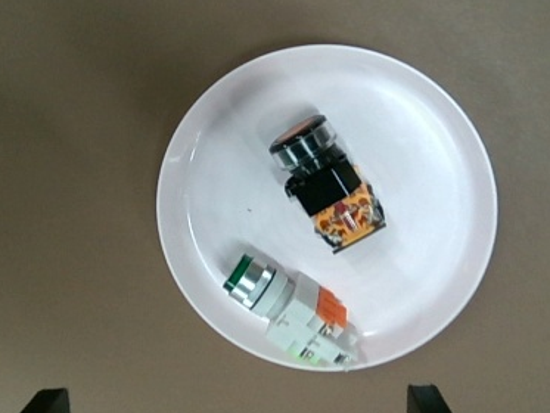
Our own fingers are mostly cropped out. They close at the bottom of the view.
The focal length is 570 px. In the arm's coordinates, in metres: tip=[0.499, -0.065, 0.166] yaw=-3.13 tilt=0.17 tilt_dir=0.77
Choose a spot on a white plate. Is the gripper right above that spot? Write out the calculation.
White plate: pixel (409, 278)
Where the gripper would land: (291, 222)
Offset right in the picture ≈ 0.068 m
Offset up in the picture ≈ -0.032 m
Picture right, in the arm's axes = (cos(yaw), sin(yaw)) = (cos(-3.13), sin(-3.13)) = (-1.000, -0.012)
Picture up, in the arm's axes = (-sin(yaw), cos(yaw)) = (0.012, -1.000)
Move = offset right × picture right + offset up × picture up = 0.068 × (-1.000, -0.012) + (-0.032) × (0.012, -1.000) = (-0.068, 0.031) m
Target = tip + move = (0.499, -0.065) + (-0.068, 0.031) = (0.431, -0.034) m
Distance to move = √((-0.068)² + 0.031²) = 0.075 m
Lined up (within 0.02 m)? 0.075 ≥ 0.02, so no
